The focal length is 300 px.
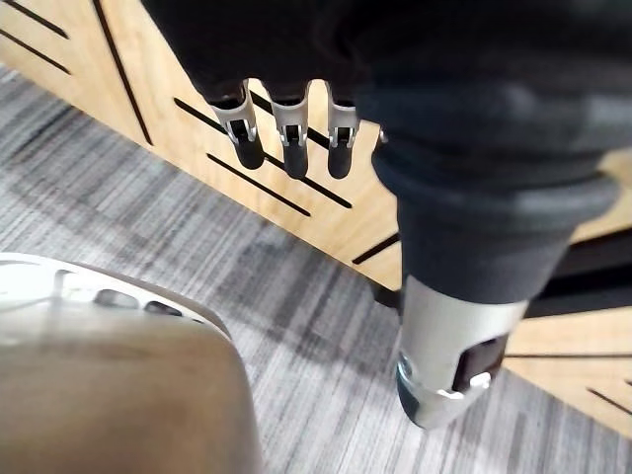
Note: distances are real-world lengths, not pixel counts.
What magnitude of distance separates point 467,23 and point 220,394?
165 millimetres

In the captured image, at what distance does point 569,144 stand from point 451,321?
0.042 m

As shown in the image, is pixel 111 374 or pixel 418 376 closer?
pixel 418 376

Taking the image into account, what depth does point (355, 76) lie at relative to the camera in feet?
0.206

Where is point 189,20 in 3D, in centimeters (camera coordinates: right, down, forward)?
(-3.0, -5.0, 6.6)

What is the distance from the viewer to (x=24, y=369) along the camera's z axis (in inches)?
4.69

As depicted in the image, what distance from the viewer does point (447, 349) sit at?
76 millimetres

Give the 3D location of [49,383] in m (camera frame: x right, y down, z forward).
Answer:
(-0.107, 0.054, 0.115)

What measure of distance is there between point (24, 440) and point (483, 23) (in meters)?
0.163

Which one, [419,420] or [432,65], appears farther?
[419,420]

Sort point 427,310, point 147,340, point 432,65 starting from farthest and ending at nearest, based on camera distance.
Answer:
point 147,340
point 427,310
point 432,65

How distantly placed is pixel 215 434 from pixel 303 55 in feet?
0.490

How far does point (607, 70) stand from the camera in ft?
0.126

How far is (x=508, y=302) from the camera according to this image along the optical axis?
64mm

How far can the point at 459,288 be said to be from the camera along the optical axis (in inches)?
2.49

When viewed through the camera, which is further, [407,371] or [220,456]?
[220,456]

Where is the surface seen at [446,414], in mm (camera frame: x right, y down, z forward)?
(39, 54, 95)

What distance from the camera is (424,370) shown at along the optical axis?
86 mm

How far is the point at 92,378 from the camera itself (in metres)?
0.123

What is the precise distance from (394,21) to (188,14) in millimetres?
46

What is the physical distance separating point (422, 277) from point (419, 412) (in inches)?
2.38

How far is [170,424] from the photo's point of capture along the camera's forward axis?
0.393 ft

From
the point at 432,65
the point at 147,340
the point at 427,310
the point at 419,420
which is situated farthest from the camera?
the point at 147,340
